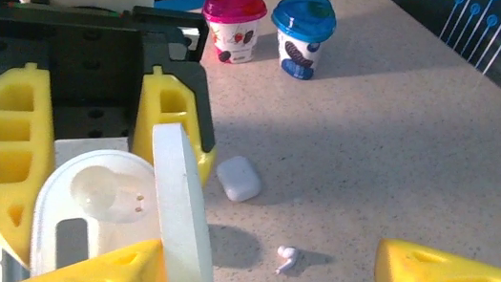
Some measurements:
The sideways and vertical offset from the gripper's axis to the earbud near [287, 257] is 1 inch to the right and 10 inches down.
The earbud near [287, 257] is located 13 inches from the end effector's fingertips.
